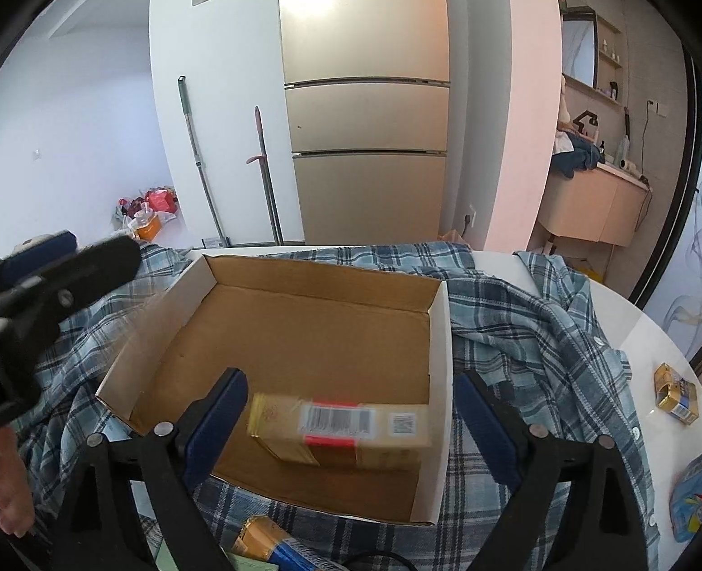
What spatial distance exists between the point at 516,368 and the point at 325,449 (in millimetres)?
165

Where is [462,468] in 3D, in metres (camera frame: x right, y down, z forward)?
(0.073, 0.118, 0.142)

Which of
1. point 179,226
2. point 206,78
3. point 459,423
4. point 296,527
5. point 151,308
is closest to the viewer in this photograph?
point 296,527

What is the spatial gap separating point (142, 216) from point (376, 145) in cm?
231.0

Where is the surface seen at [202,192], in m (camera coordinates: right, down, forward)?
(-0.897, -0.568, 1.452)

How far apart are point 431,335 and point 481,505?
0.14m

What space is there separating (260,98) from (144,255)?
1.22 metres

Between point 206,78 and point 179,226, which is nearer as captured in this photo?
point 206,78

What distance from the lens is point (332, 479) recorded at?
0.459ft

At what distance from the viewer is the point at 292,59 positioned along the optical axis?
0.64m

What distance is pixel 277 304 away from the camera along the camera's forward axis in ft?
0.85

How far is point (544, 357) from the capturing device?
176mm

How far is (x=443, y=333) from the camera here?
0.612 feet

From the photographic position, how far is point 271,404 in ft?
0.41

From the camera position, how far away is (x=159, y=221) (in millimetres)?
2155

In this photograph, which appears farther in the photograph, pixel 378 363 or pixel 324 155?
pixel 324 155

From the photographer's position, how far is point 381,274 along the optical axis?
0.763 feet

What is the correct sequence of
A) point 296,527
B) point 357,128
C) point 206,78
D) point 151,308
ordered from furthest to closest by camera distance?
point 206,78
point 357,128
point 151,308
point 296,527

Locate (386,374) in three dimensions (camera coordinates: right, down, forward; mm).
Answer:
(27, 67, 201)

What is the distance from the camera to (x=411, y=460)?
12.7cm

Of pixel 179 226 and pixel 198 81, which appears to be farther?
pixel 179 226

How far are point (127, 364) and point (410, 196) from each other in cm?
93.9

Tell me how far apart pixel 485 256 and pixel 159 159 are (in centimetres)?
345.6
